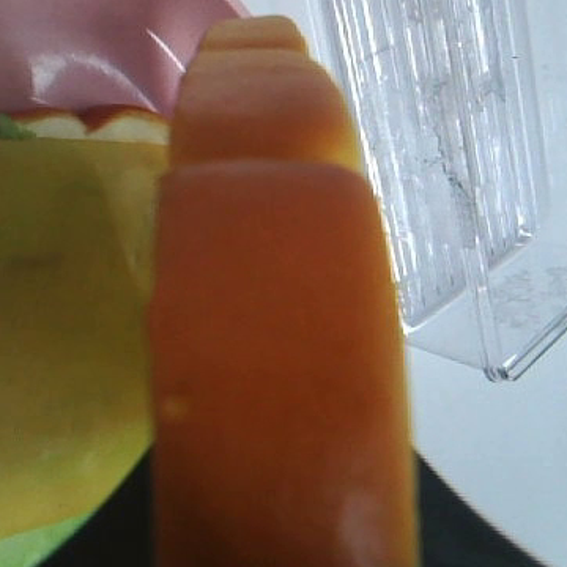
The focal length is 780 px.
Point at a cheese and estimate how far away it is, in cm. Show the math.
Location: (14, 415)
Edge pixels: (20, 142), (20, 529)
Span in the image = 529 - 142 = 387 px
Real span ≈ 8.4 cm
Distance from the camera = focal length · real span / span in the image = 780 · 8.4 / 387 = 16.9 cm
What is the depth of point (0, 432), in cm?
16.3
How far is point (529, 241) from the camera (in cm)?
38.6
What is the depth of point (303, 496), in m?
0.057
